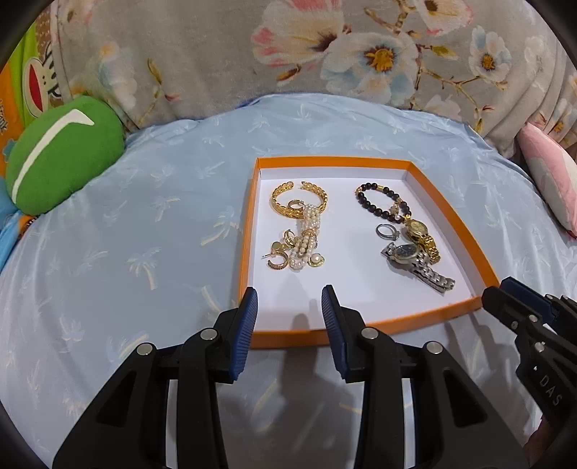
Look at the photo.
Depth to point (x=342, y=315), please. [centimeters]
9.1 centimeters.
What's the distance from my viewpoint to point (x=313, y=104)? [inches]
14.8 inches.
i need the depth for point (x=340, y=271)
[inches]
6.9 inches.
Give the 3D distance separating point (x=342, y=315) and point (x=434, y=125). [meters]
0.513 meters.
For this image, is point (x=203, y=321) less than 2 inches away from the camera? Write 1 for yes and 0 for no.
0
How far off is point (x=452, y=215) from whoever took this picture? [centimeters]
18.6 centimeters.
